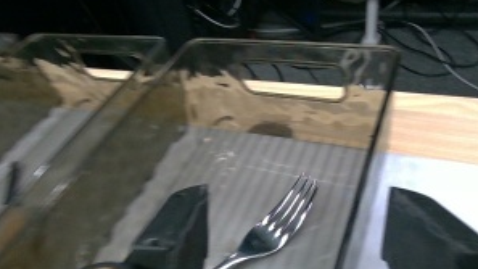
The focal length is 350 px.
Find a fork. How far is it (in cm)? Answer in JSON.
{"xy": [267, 237], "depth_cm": 23.0}
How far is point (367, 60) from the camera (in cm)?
22.1
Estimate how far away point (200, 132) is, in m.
0.305
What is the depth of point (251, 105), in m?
0.287
